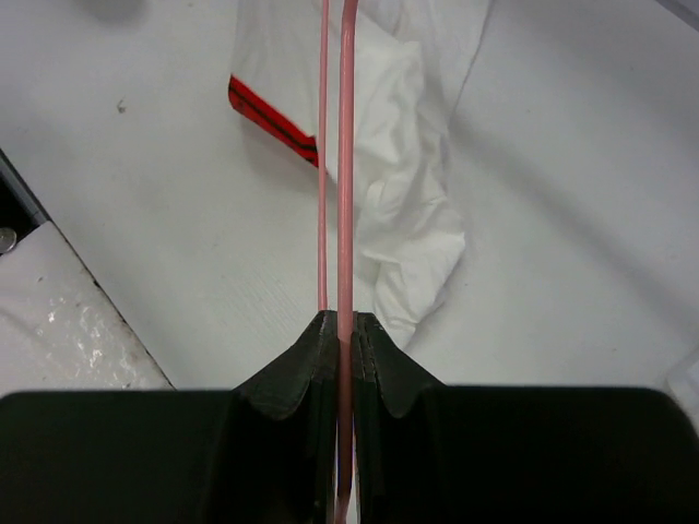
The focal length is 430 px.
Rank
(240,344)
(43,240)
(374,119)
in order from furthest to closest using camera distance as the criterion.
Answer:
1. (43,240)
2. (240,344)
3. (374,119)

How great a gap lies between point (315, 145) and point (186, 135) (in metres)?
0.179

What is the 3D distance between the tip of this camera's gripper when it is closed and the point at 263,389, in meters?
0.072

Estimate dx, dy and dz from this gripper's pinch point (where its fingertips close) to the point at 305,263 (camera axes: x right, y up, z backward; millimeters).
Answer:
(-42, 17, -304)

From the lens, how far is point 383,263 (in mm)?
436

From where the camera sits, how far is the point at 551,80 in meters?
0.487

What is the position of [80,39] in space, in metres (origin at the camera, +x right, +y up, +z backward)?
(-0.337, 0.280, -0.539)

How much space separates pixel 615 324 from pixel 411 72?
1.035 ft

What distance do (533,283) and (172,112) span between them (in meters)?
0.448

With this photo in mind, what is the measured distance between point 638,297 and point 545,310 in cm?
9.4

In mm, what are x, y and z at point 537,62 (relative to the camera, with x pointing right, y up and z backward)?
(223, 229, -494)

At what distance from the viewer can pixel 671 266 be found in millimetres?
429

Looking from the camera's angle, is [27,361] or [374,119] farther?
[27,361]

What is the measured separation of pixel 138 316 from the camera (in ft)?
1.474

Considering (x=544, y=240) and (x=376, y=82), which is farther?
(x=544, y=240)

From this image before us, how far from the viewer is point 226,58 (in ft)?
1.705

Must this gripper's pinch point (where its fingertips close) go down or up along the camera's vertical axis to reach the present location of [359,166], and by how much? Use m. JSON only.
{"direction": "up", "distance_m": 0.109}

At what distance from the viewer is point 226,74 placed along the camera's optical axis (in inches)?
20.24

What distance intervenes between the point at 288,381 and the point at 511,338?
38.5 cm

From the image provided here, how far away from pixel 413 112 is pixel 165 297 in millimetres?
314

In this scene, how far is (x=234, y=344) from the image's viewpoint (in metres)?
0.437

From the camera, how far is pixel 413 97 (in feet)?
1.327

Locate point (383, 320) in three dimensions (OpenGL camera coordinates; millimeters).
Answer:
(38, -60, -430)

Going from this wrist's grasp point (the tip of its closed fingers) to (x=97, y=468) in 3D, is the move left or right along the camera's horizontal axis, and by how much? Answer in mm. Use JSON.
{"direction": "left", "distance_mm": 17}

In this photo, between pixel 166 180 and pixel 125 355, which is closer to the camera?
pixel 125 355

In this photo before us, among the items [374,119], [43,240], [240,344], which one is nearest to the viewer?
[374,119]

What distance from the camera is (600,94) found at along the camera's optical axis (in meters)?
0.480
